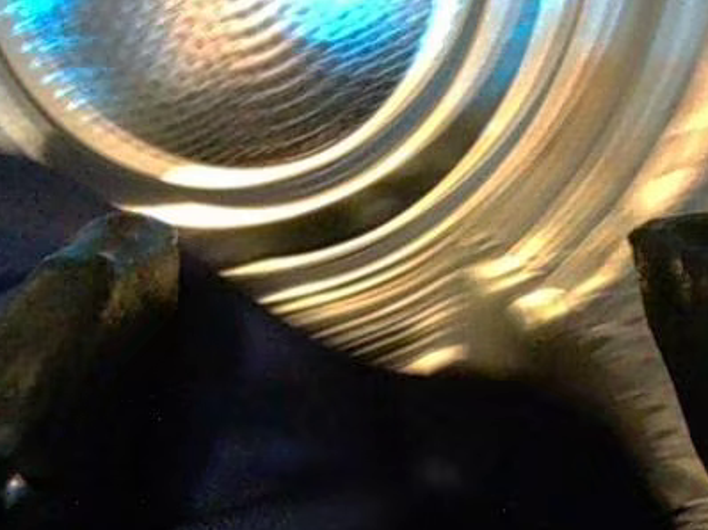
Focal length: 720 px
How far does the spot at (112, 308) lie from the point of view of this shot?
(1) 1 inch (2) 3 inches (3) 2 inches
(2)

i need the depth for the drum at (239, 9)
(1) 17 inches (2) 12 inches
(1)

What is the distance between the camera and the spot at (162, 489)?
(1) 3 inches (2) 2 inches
(1)

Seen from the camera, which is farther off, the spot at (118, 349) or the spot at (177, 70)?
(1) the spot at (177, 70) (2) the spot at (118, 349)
(1)

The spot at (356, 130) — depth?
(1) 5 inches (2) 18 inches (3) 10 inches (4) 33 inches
(2)

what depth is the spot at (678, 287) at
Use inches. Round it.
3 inches

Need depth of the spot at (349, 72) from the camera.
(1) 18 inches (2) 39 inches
(1)

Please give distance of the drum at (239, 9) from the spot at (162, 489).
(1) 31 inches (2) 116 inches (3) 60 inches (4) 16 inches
(4)

